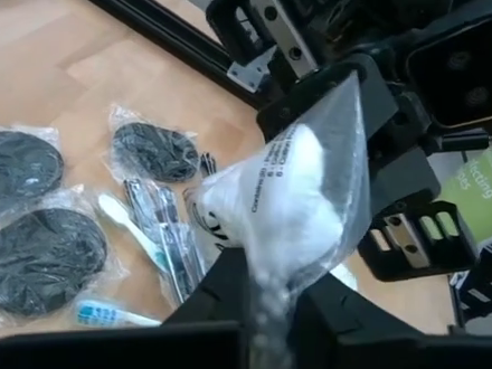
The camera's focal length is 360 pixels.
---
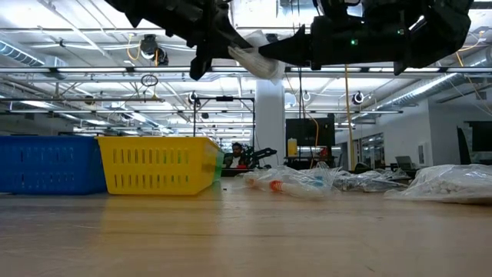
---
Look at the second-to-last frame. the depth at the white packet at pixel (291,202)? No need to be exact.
about 92 millimetres
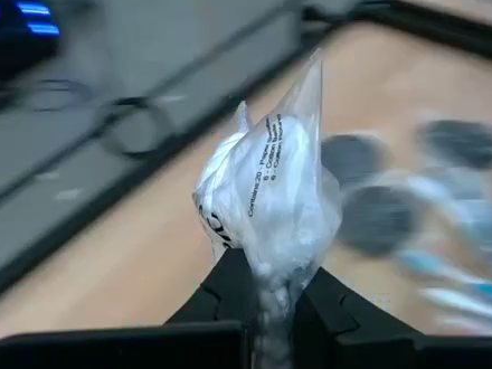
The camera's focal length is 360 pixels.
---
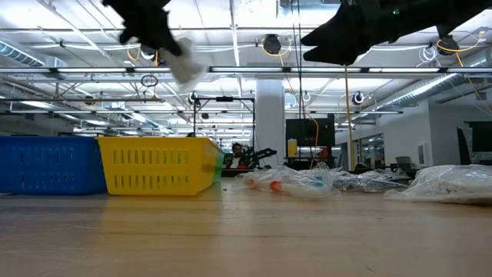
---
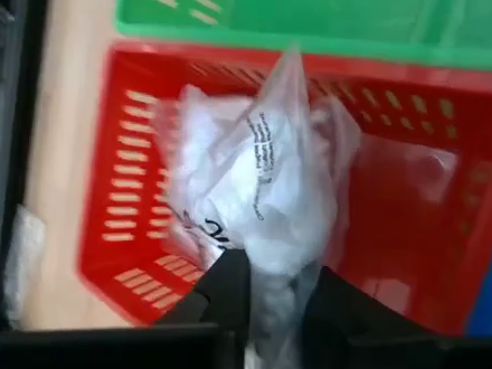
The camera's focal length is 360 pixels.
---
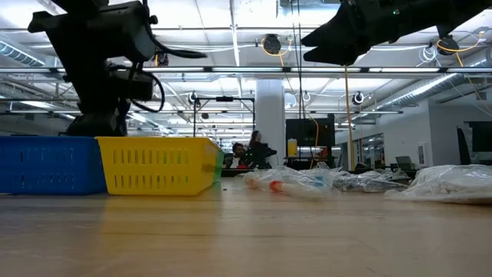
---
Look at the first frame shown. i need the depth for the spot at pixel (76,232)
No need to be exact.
about 288 millimetres
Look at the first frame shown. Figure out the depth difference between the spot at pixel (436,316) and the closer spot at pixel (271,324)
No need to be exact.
about 403 millimetres
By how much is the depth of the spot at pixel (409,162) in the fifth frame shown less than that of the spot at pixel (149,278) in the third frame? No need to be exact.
226 millimetres
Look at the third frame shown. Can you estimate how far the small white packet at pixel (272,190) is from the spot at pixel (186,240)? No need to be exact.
about 310 millimetres
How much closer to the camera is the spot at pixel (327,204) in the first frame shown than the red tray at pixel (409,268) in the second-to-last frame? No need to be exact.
47 millimetres
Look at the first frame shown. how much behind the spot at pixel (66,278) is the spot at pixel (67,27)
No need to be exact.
about 184 millimetres
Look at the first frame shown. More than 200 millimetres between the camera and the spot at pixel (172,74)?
yep
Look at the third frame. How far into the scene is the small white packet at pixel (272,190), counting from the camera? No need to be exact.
about 97 millimetres
